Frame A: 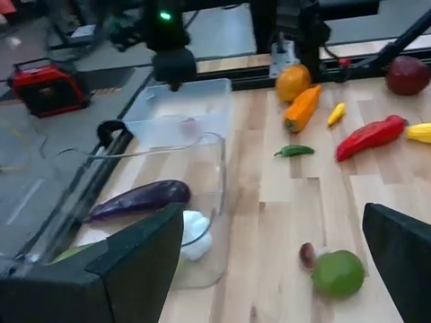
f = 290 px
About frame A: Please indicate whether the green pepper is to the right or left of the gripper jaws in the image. right
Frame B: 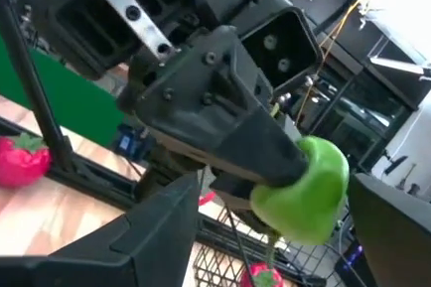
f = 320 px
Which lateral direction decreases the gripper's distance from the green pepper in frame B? right
